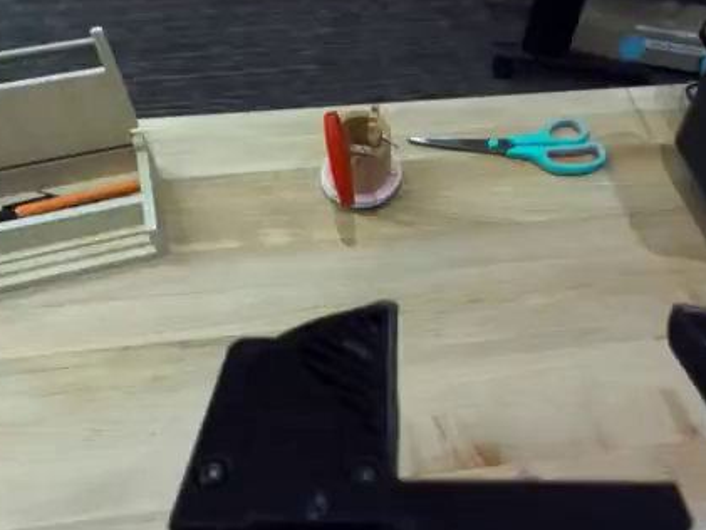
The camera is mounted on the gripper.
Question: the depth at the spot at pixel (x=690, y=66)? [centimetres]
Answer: 190.8 centimetres

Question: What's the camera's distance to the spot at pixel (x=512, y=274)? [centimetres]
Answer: 56.2 centimetres

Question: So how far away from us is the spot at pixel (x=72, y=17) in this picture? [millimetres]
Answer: 2157 millimetres

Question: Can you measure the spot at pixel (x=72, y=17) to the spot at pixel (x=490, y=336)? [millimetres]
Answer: 2148 millimetres

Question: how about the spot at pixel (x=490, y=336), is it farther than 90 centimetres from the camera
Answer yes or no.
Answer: no

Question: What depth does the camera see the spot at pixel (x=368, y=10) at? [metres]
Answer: 2.155 metres

